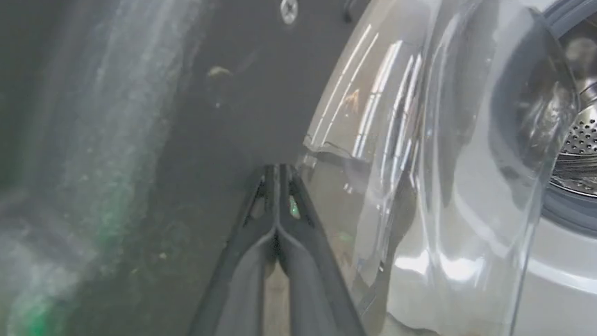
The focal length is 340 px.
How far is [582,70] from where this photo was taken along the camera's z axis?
0.669 meters

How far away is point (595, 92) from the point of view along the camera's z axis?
2.228 ft

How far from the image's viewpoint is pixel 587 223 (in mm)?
457

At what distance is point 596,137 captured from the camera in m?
0.707

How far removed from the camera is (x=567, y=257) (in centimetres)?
48.5

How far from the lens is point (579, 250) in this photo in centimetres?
47.4
